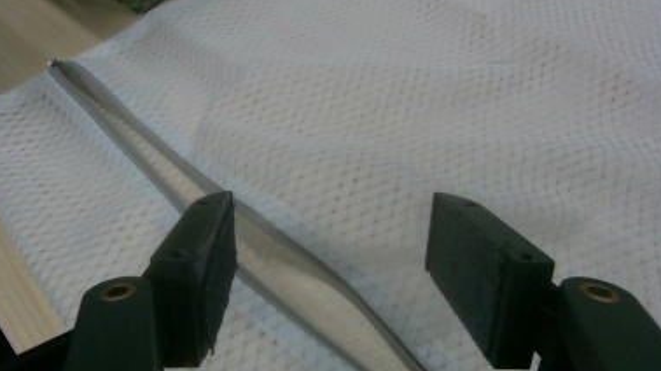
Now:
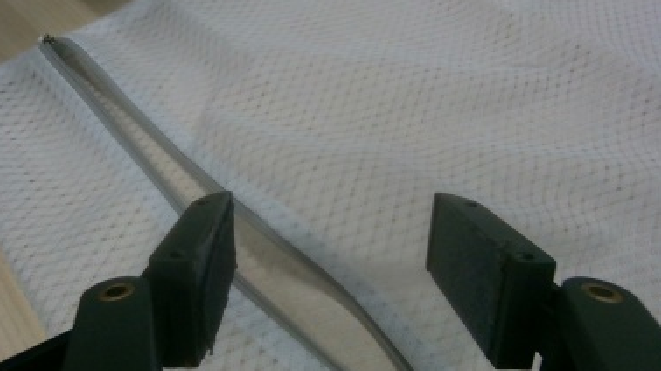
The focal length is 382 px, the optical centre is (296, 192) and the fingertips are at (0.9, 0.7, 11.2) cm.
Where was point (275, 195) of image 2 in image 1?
[269, 191]
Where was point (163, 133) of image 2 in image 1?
[164, 143]
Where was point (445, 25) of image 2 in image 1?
[423, 29]
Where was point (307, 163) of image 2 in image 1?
[297, 161]
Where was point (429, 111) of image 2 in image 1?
[411, 109]
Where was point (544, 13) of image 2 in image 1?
[515, 13]
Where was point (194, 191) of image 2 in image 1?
[195, 193]
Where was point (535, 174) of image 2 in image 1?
[512, 160]
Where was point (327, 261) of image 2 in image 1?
[319, 248]
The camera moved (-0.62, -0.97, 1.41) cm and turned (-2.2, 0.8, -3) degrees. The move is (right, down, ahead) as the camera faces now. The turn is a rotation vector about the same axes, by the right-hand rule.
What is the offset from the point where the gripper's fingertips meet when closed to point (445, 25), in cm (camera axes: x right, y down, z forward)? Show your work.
Match in image 1: (423, 29)
Lens distortion: small
Without the rotation = (423, 29) rotated by (2.2, -0.8, 3) degrees = (428, 19)
Disparity in x = 428 - 445 = -17 px
Pixels from centre = 428 - 296 = 132 px
Depth = (focal length · move right - pixels from centre · move ahead) / disparity = (382 · (-0.62) - 132 · 1.41) / (-17) = (-236.84 - 186.12) / (-17) = -422.96 / (-17) = 24.9 cm
Right of the camera = (x - centre x) · depth / focal length = (445 - 296) · 24.9 / 382 = 9.7 cm
Down from the camera = (y - centre y) · depth / focal length = (25 - 192) · 24.9 / 382 = -10.9 cm
Offset = (right, down, depth) - fingertips = (9.7, -10.9, 24.9) - (0.9, 0.7, 11.2) = (8.8, -11.6, 13.7) cm
If I closed now, would that point be between the fingertips? no
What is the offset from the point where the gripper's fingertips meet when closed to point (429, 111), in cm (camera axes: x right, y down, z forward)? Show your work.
Match in image 1: (411, 109)
Lens distortion: small
Without the rotation = (411, 109) rotated by (2.2, -0.8, 3) degrees = (411, 100)
Disparity in x = 411 - 429 = -18 px
Pixels from centre = 411 - 296 = 115 px
Depth = (focal length · move right - pixels from centre · move ahead) / disparity = (382 · (-0.62) - 115 · 1.41) / (-18) = (-236.84 - 162.15) / (-18) = -398.99 / (-18) = 22.2 cm
Right of the camera = (x - centre x) · depth / focal length = (429 - 296) · 22.2 / 382 = 7.7 cm
Down from the camera = (y - centre y) · depth / focal length = (111 - 192) · 22.2 / 382 = -4.7 cm
Offset = (right, down, depth) - fingertips = (7.7, -4.7, 22.2) - (0.9, 0.7, 11.2) = (6.8, -5.4, 11.0) cm
If I closed now, would that point be between the fingertips? no
